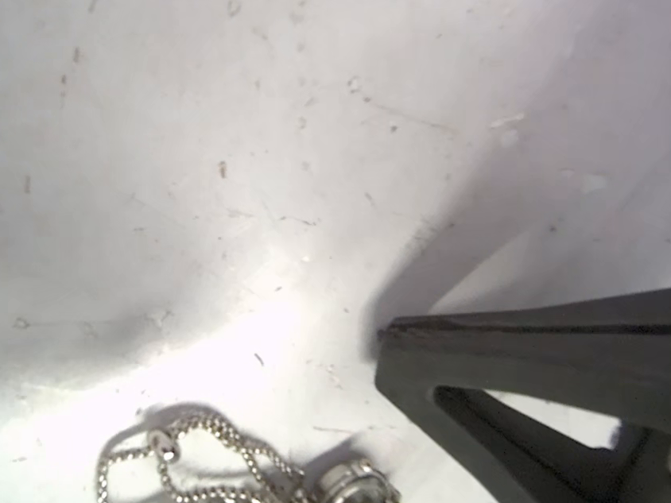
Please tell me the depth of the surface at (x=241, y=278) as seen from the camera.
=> Around 0.123 m.
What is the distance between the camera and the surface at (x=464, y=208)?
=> It's about 0.146 m away.
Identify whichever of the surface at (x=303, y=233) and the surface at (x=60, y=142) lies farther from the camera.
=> The surface at (x=303, y=233) sits farther back.
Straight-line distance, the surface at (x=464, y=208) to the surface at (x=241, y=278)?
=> roughly 0.062 m
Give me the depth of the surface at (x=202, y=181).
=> 0.112 m or so.
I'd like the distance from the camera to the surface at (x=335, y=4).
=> I'd estimate 0.113 m.
